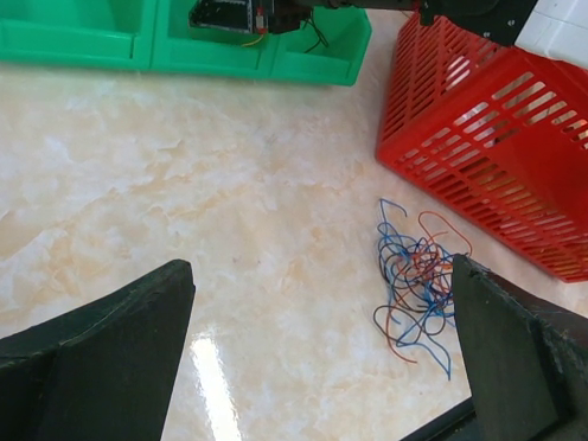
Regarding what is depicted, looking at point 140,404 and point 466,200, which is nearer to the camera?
point 140,404

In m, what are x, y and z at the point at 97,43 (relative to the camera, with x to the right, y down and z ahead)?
(-0.154, -0.139, 0.365)

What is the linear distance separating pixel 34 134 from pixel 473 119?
1.242 feet

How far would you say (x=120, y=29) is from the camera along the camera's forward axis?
0.408m

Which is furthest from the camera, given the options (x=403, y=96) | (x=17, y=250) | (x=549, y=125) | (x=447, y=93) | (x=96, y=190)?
(x=403, y=96)

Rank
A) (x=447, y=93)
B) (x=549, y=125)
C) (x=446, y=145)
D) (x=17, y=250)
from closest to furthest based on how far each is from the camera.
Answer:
(x=17, y=250)
(x=549, y=125)
(x=447, y=93)
(x=446, y=145)

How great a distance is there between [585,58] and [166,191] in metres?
0.325

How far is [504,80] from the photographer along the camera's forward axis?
38.5 cm

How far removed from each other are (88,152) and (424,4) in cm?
27.6

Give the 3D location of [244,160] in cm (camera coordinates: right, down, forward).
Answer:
(-4.7, -5.8, 44.9)

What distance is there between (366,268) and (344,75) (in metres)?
0.220

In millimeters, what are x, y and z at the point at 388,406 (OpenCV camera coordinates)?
(90, 176, 437)

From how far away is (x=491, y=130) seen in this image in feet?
1.466

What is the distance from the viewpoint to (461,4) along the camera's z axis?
29.1cm

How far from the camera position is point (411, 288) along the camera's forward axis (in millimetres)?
506

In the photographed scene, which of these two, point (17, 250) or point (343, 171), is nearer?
point (17, 250)

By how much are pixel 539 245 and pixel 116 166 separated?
0.524 metres

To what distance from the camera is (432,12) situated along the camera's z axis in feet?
1.000

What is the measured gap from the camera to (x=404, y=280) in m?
0.503

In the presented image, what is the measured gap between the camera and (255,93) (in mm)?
487

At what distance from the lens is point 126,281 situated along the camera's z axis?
353 mm

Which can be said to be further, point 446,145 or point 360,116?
point 360,116
